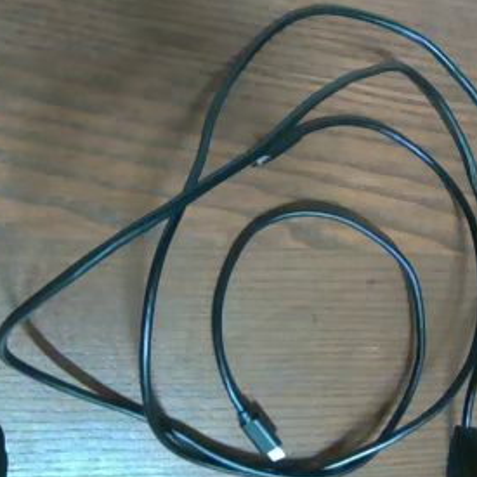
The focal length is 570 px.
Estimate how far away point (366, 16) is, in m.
0.311
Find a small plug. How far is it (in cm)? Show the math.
Location: (255, 424)
Endpoints: (248, 412), (279, 458)
Apparent size = √((279 - 248)² + (458 - 412)²) = 55 px
Actual size ≈ 2.8 cm
Distance from the camera = focal length · actual size / apparent size = 570 · 2.8 / 55 = 29.0 cm
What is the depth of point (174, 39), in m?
0.281
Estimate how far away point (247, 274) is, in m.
0.286
